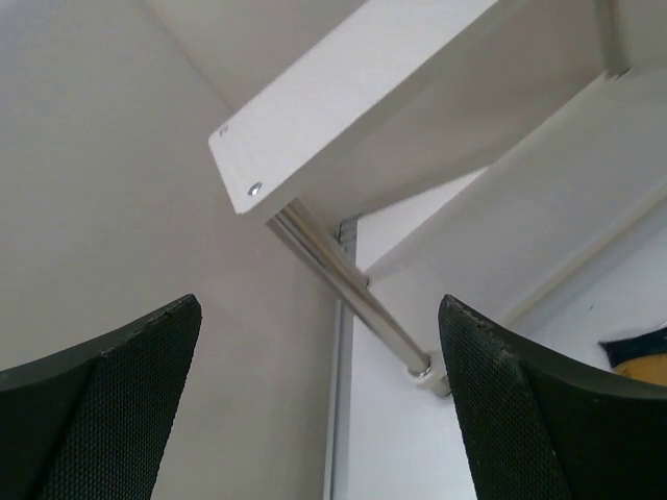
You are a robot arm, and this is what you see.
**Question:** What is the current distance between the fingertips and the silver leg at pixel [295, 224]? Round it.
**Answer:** Close to 15 centimetres.

